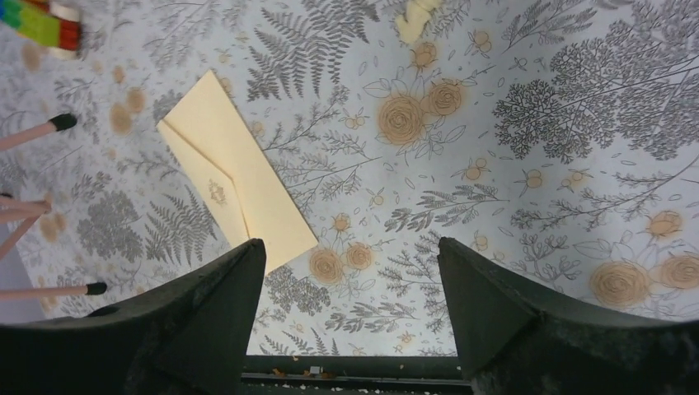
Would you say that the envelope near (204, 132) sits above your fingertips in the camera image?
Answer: yes
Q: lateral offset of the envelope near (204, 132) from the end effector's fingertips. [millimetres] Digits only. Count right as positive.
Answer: -165
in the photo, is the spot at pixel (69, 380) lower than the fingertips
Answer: yes
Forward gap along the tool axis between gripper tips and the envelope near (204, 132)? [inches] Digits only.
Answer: 9.2
